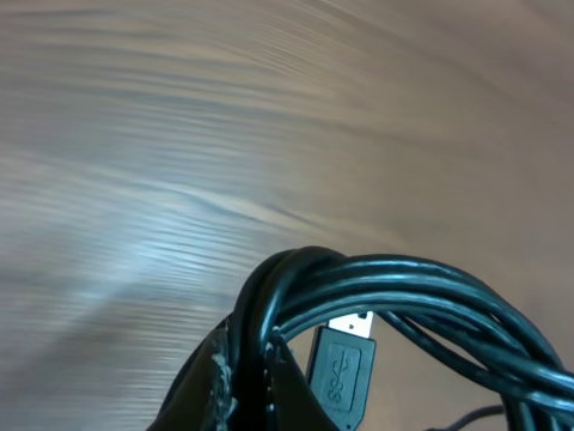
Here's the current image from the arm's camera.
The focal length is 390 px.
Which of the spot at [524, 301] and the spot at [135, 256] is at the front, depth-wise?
spot at [135, 256]
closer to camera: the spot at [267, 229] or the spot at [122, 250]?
spot at [122, 250]
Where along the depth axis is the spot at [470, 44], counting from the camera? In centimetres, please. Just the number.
48.8
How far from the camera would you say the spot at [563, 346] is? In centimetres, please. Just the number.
46.1
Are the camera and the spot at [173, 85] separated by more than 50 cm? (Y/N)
N.
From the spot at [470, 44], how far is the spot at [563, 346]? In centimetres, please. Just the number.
36.6
